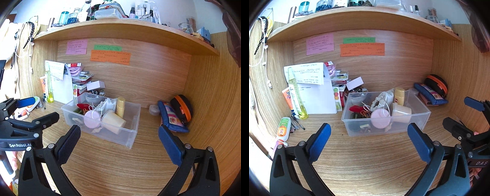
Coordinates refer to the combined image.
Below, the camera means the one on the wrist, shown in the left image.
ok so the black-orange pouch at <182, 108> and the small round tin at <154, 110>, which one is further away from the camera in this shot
Probably the small round tin.
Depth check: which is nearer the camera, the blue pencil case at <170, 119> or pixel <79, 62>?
The blue pencil case at <170, 119> is closer.
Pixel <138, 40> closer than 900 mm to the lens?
Yes.
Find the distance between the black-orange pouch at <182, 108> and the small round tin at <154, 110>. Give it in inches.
Best guess: 6.0 in.
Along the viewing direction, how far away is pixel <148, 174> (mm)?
The depth is 176 mm.
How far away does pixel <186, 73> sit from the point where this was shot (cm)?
Approximately 37.3 cm.
